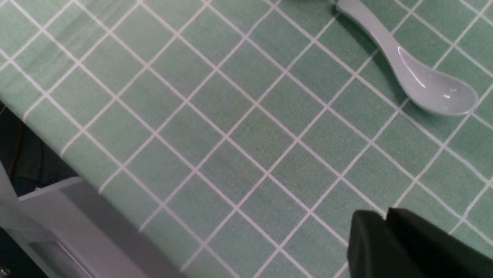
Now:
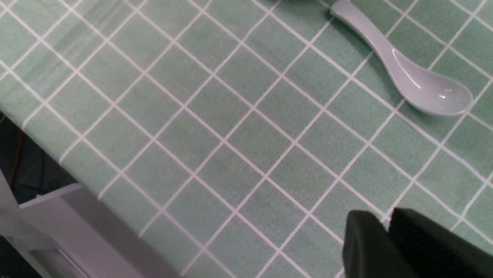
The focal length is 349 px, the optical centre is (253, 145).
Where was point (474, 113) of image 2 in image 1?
[478, 114]
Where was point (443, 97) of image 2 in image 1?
[448, 97]
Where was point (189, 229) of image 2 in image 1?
[189, 225]
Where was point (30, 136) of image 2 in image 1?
[31, 128]
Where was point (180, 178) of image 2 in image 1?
[181, 174]
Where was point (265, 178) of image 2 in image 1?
[267, 175]
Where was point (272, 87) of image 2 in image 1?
[276, 83]
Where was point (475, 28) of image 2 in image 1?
[482, 27]
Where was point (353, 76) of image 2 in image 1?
[358, 74]
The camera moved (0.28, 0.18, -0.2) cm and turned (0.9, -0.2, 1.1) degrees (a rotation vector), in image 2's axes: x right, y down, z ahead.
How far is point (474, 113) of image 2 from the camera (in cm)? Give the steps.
In image 1: (478, 114)
Lens distortion: small
With the camera's turn undone = (478, 114) rotated by (-0.9, 0.2, -1.1) degrees = (479, 115)
Shift in x = 479 - 474 = 5 px, too small to triangulate
Depth: about 30.8 cm
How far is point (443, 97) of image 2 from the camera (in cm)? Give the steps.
In image 1: (448, 97)
Lens distortion: small
With the camera's turn undone = (448, 97) rotated by (-0.9, 0.2, -1.1) degrees = (448, 99)
Shift in x = 448 - 443 = 5 px, too small to triangulate
Depth: about 29.7 cm
